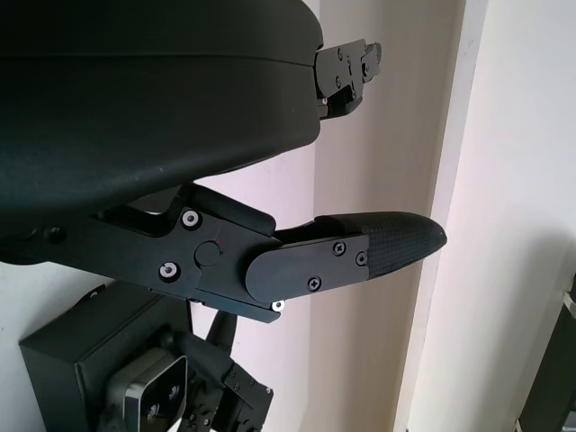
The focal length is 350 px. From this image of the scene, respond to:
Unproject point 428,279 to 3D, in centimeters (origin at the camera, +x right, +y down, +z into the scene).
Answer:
(20.9, 9.9, 52.1)

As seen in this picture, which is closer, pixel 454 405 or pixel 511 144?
pixel 511 144

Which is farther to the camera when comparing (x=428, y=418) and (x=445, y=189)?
(x=428, y=418)

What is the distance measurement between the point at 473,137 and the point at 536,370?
0.411 metres

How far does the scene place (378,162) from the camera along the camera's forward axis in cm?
52.0

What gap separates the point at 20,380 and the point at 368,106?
470 mm

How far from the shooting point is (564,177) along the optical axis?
1.478 feet

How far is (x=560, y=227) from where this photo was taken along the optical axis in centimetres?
47.5

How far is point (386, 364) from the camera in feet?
2.058

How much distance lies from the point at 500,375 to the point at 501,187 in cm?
34.3

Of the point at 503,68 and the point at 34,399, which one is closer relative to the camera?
the point at 34,399

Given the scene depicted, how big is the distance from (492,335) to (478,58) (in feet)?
1.393

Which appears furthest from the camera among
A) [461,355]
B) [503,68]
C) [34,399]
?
[461,355]

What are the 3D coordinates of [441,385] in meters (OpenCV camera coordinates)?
(0.279, 0.314, 0.635)

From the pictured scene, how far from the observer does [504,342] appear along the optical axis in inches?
22.43

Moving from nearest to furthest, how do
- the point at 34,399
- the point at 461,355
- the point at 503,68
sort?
1. the point at 34,399
2. the point at 503,68
3. the point at 461,355

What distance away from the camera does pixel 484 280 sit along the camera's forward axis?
53.5 cm

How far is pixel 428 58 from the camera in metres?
0.448

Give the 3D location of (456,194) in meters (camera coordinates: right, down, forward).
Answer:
(0.238, -0.025, 0.494)

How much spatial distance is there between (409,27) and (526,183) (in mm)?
255

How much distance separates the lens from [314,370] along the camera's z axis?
2.235 ft

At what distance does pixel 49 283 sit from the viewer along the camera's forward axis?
0.489 feet

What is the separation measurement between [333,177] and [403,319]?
0.259 meters
